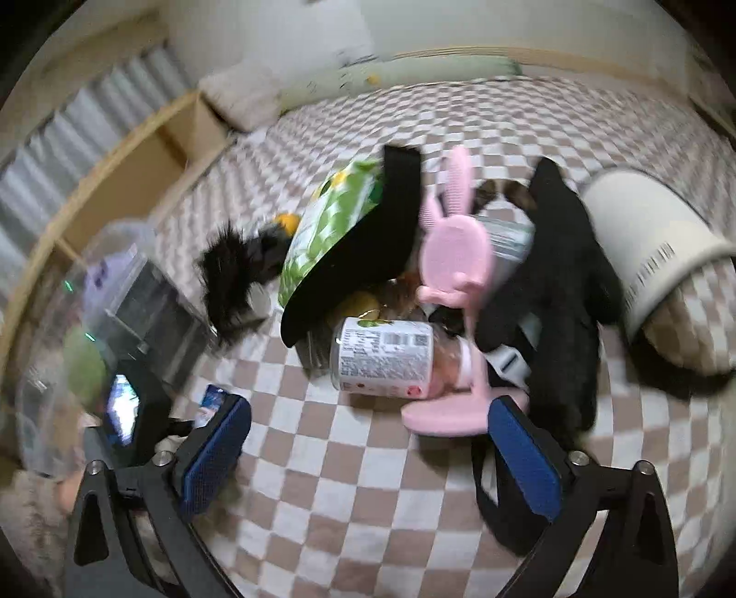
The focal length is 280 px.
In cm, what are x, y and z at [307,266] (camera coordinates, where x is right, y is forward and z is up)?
(-6.1, 26.2, 4.8)

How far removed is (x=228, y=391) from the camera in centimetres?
32.1

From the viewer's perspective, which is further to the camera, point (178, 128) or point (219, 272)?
point (178, 128)

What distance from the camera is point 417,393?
0.22 m

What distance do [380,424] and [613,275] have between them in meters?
0.23

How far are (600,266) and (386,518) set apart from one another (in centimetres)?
26.1

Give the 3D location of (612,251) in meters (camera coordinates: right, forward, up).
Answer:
(0.215, 0.181, 0.058)

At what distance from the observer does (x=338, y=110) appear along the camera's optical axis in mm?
725

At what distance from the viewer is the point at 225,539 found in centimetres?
21.1

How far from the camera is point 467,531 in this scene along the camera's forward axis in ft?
0.57

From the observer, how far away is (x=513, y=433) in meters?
0.09

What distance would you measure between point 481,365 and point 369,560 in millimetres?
195

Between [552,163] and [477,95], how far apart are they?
1.826 ft

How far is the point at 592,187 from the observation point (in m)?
0.19

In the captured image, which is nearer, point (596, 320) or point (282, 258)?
point (596, 320)

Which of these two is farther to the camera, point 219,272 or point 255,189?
point 255,189

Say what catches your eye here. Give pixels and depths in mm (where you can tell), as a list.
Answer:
- pink rabbit-eared stand (453, 258): 204 mm
- labelled clear jar (387, 359)

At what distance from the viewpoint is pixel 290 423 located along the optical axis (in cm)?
27.4
